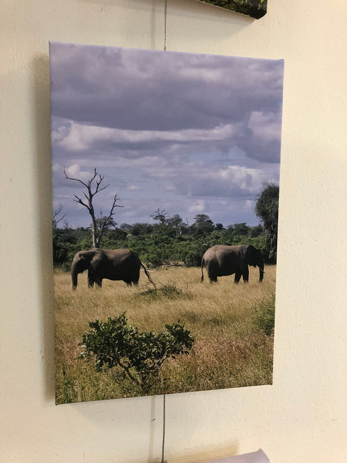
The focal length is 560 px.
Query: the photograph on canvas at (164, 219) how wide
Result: Maybe 39.0 cm.
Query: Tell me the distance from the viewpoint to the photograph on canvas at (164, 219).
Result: Looks like 97.0 cm.
